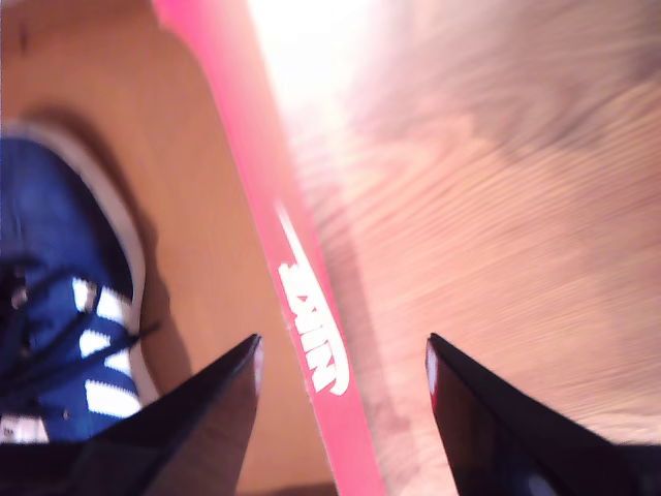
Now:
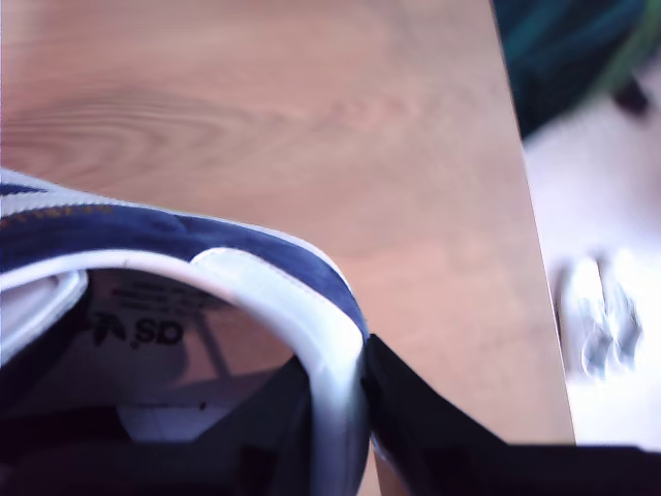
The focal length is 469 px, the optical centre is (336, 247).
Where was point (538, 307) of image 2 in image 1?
out of view
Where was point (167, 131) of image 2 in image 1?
[572, 79]
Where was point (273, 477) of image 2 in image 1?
on the gripper
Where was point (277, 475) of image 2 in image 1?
on the gripper
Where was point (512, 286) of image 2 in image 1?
out of view
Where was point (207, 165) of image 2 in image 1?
[631, 114]
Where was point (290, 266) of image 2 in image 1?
moved
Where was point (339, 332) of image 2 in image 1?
moved
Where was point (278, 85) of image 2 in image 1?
out of view
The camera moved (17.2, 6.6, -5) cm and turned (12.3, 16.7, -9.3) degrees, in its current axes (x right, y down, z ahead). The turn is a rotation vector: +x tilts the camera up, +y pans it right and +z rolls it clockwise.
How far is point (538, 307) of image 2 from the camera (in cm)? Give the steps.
In image 1: out of view, so can't triangulate
Estimated depth ~ 36.5 cm
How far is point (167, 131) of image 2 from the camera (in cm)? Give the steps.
In image 1: (572, 79)
Lens distortion: small
Corrected for the turn = (572, 79) rotated by (-12.3, -16.7, 9.3) degrees = (426, 221)
Shift in x = 426 - 167 = 259 px
Pixels from centre = 426 - 336 = 90 px
Depth = (focal length * move right - pixels from centre * move ahead) / shift = (469 * 17.2 - 90 * (-5)) / 259 = (8066.8 - (-450)) / 259 = 8516.8 / 259 = 32.9 cm
